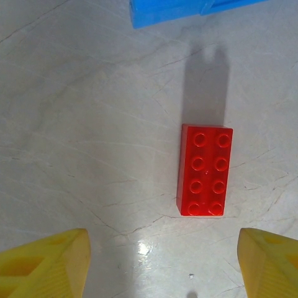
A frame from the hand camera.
Distance, the surface at <71, 278> to the surface at <240, 171>? In cm, please. Format: JSON
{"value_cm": 14.8}

Looking at this photo, is the surface at <230, 208> or the red lego at <205, 169> farther from where the picture was taken? Format: JSON
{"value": "surface at <230, 208>"}

Quick check: how far is the surface at <222, 157> from the red lego at <205, 169>? In cm, please. Format: JSON
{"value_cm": 1.4}

Depth reading at the surface at <25, 238>? In cm, please. Format: JSON
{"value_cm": 18.5}

From the viewpoint of this shot, is the surface at <157, 210> under 37 cm away? Format: JSON
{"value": true}

